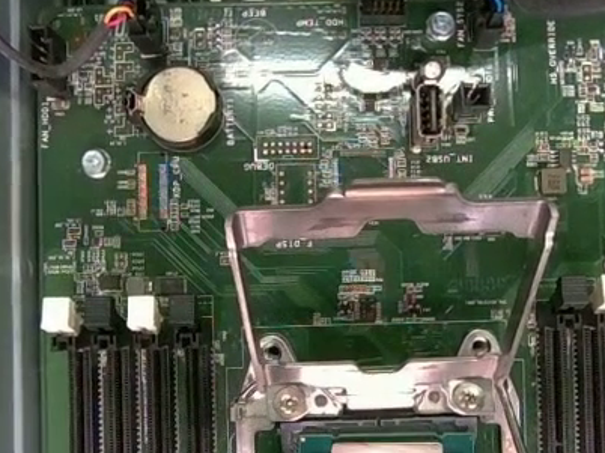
* **the coin battery grasp width:** 2.1 cm
* **the cpu cover range from camera:** 10.9 cm
* **sensor-to-coin battery distance:** 15.6 cm
